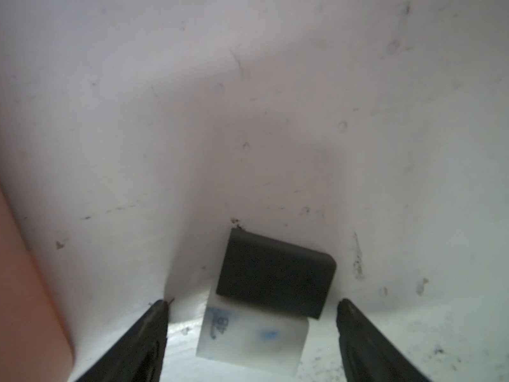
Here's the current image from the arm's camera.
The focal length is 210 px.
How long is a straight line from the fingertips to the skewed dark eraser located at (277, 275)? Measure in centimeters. 2.1 centimeters
